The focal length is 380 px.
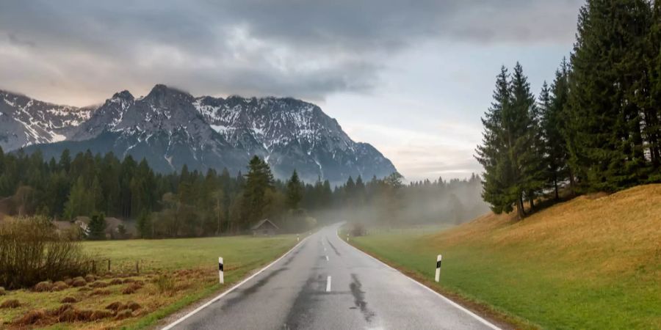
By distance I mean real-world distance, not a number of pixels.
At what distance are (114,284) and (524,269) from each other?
22112 millimetres

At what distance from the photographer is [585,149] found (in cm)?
3506

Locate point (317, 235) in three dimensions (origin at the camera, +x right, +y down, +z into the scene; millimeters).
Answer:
(-2644, 14428, 77938)

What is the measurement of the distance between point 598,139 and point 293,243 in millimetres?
36546

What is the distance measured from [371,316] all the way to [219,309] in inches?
162

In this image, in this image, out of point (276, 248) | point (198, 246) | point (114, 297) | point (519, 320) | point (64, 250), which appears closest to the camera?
point (519, 320)

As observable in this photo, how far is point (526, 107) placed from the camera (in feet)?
135

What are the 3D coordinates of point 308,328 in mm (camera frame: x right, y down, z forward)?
(-472, 3459, 7984)

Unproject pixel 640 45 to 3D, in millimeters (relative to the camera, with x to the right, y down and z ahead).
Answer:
(26873, -10336, 32812)

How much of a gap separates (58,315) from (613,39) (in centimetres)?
4503

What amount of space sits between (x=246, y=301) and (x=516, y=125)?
38565 millimetres

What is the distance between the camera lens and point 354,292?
1266cm

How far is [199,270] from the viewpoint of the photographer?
961 inches

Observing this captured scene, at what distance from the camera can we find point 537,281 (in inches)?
634

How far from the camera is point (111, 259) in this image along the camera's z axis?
3619 centimetres

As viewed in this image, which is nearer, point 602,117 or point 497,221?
point 602,117

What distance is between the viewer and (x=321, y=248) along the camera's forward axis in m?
39.3

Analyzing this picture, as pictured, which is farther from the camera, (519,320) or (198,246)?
(198,246)

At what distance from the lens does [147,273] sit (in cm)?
2572

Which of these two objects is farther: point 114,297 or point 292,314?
point 114,297

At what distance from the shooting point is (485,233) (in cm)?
3931

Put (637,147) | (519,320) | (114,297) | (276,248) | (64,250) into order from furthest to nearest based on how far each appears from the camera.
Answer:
(276,248), (637,147), (64,250), (114,297), (519,320)

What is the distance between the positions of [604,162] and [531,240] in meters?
13.9
